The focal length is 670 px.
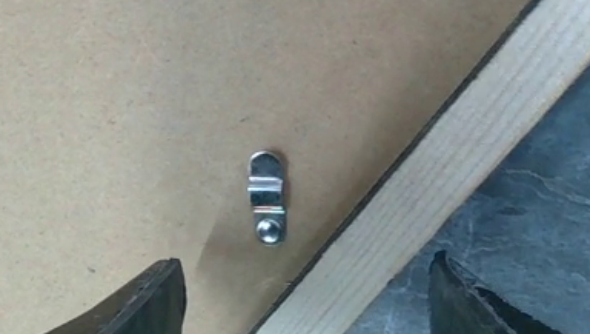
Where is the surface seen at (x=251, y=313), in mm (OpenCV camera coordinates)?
(-11, 37, 166)

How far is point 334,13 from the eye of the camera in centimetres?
14.5

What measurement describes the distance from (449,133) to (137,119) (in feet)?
0.239

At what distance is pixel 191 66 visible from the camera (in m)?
0.153

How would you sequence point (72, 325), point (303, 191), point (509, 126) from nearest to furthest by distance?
1. point (72, 325)
2. point (509, 126)
3. point (303, 191)

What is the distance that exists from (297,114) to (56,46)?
60mm

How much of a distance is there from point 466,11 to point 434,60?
1.2cm

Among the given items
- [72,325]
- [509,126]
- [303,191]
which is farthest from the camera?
[303,191]

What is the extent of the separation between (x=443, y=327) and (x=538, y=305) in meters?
0.040

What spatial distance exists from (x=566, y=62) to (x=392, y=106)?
0.038 metres

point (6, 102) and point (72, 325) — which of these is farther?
point (6, 102)

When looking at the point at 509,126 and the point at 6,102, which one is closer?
the point at 509,126

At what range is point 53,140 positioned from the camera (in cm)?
16.5

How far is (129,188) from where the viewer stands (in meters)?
0.164

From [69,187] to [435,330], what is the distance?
95mm

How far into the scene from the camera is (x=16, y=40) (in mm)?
161

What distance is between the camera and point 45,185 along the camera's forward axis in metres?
0.168

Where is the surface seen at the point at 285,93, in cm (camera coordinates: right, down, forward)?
(-0.2, -1.6, 15.1)

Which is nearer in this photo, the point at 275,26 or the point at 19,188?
the point at 275,26

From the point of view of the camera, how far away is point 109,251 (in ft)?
0.554

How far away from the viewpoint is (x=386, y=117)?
0.148m

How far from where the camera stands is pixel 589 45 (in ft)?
0.407

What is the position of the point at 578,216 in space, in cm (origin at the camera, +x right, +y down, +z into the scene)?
(6.5, 1.1, 15.0)
